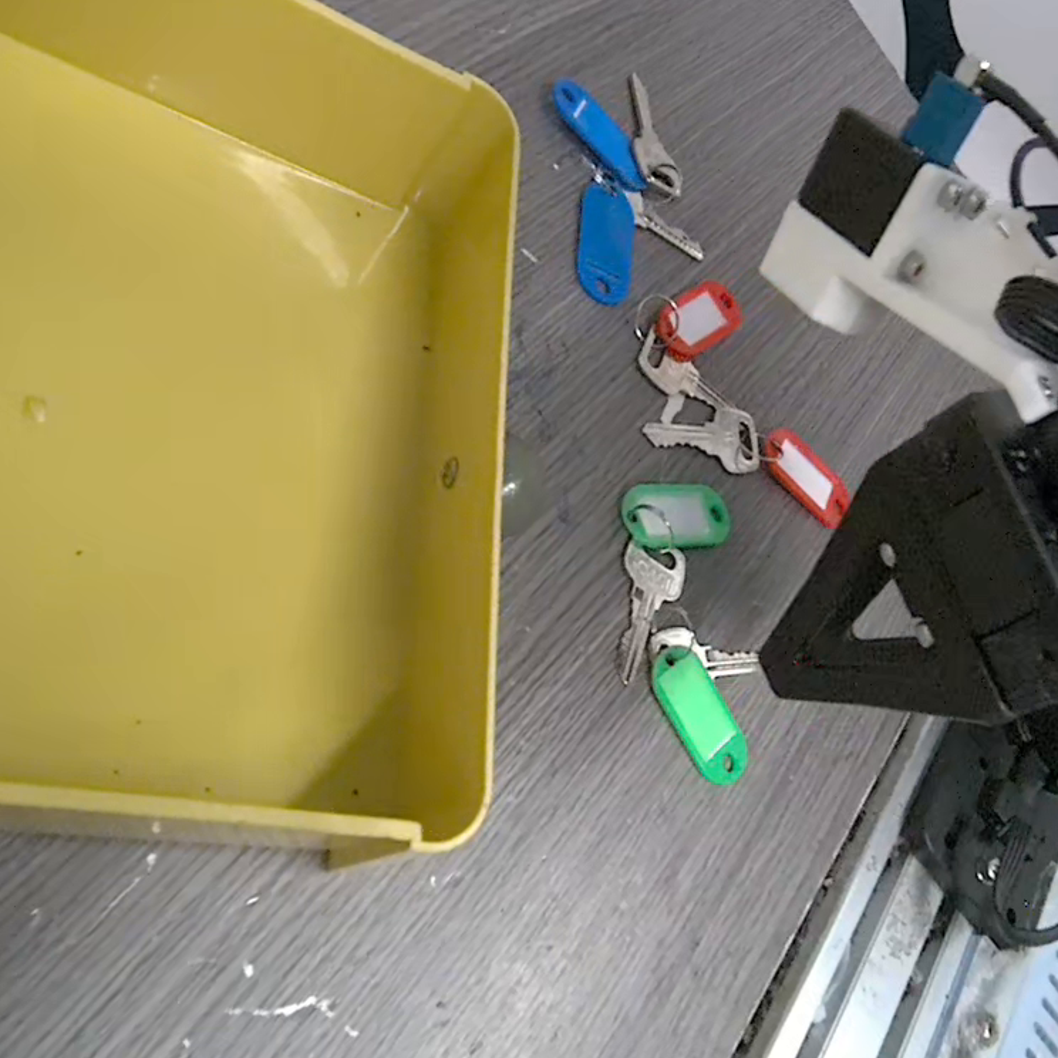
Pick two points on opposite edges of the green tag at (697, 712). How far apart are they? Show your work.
True size ≈ 5.0 cm
Endpoints: (664, 651), (734, 781)
Size in the image = sqrt((734 - 664)^2 + (781 - 651)^2) = 148 px
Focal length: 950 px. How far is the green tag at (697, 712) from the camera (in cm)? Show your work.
Depth = focal length * true size / size in the image = 950 * 5.0 / 148 = 32.1 cm
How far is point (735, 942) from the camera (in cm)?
31.6
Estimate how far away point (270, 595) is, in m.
0.256
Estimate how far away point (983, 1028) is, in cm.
35.8
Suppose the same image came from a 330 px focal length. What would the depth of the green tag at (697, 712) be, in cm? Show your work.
Depth = focal length * true size / size in the image = 330 * 5.0 / 148 = 11.1 cm
